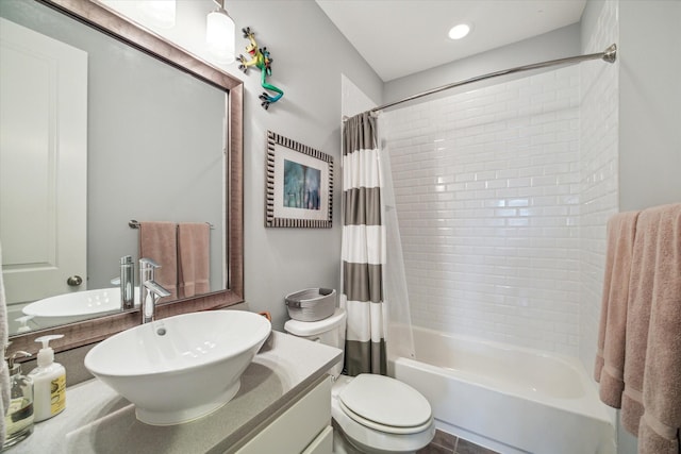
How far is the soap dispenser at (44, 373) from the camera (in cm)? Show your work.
Opposite edges: (45, 335), (50, 418)
Real size ≈ 18.9 cm
Size in pixels = sqrt((50 - 45)^2 + (418 - 335)^2) = 83 px
Focal length ≈ 260 px
Distance from the camera = focal length * real size / size in pixels = 260 * 18.9 / 83 = 59.2 cm
